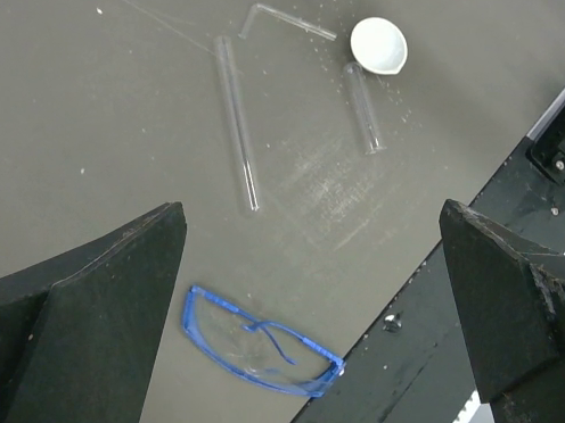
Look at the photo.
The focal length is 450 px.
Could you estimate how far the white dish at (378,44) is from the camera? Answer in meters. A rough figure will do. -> 0.48 meters
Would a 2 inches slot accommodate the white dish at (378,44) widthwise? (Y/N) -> N
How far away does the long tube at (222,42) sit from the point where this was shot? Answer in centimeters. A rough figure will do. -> 46 centimeters
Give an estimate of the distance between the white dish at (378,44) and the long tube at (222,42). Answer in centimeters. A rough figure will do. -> 17 centimeters
